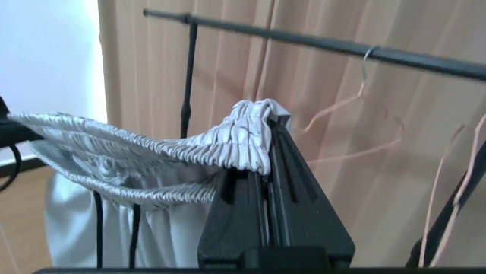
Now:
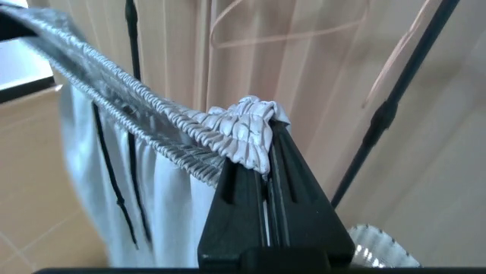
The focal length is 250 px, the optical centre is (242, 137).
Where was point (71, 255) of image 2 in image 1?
out of view
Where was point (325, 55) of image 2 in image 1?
[361, 163]
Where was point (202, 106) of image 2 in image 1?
hidden
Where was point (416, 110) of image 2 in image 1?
[465, 231]
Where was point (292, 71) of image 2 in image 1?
[328, 174]
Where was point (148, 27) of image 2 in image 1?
[197, 120]
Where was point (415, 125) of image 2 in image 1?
[467, 247]
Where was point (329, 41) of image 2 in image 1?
[364, 152]
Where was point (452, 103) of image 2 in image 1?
out of view
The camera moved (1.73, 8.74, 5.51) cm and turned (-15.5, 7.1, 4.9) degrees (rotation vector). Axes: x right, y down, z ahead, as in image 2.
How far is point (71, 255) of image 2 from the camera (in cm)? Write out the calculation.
Match in image 1: out of view, so can't triangulate
Depth by eye ≈ 88.4 cm
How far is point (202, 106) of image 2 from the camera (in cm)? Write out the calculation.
Match in image 1: hidden, so can't triangulate
Depth by eye ≈ 108.8 cm
